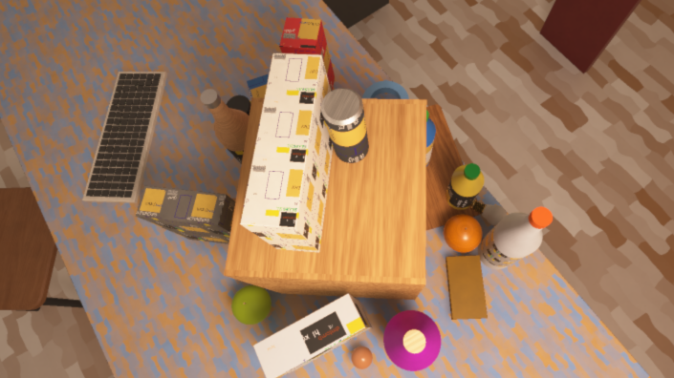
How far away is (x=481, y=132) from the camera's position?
1.953 m

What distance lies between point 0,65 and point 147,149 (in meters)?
0.548

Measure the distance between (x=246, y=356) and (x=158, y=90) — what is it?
700 millimetres

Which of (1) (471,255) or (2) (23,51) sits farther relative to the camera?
(2) (23,51)

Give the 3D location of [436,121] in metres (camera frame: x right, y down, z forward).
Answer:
(0.243, -0.163, 0.993)

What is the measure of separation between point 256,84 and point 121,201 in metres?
0.424

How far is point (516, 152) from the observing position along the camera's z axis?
6.229 ft

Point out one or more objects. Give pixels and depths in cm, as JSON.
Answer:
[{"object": "ball", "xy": [361, 357], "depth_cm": 81.2}, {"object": "box", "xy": [312, 337], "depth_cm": 66.5}, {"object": "can", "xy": [346, 124], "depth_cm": 51.4}]

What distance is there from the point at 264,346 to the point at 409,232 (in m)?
0.297

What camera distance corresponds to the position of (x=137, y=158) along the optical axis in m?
1.049

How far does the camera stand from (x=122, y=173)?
1.042 m

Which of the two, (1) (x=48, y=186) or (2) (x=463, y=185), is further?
(1) (x=48, y=186)

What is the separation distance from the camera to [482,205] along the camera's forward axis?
2.902 ft

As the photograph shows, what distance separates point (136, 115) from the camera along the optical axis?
1.092 m

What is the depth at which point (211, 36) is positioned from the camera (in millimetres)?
1163

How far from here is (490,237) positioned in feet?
2.509

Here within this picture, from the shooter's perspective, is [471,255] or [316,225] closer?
[316,225]

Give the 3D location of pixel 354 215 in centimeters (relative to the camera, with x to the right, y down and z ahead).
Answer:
(2.7, 3.9, 61.0)
